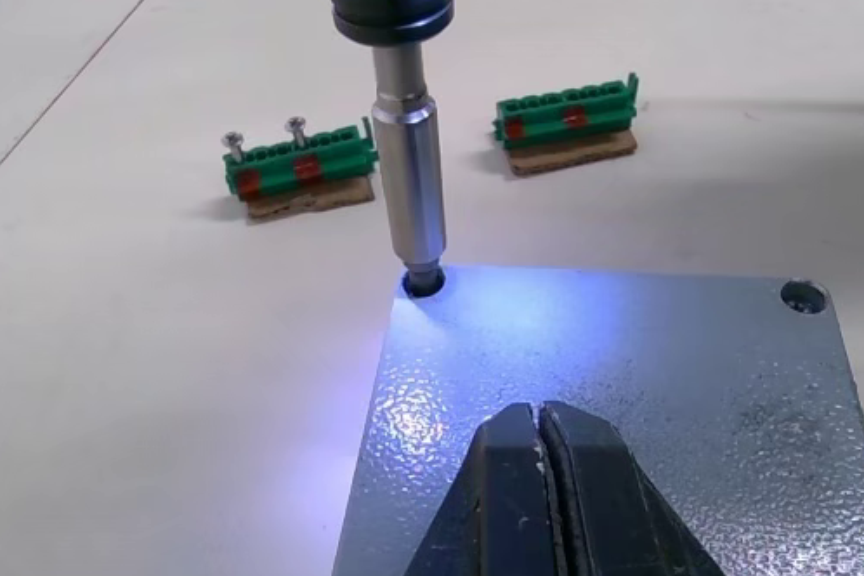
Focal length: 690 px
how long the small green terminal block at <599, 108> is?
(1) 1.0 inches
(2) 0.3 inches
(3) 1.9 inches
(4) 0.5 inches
3
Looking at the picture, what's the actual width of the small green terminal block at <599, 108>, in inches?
0.6 inches
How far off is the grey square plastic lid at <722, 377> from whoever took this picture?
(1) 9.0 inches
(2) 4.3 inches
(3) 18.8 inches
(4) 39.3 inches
2
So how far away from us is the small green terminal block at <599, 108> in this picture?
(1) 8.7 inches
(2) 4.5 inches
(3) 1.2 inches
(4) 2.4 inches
1
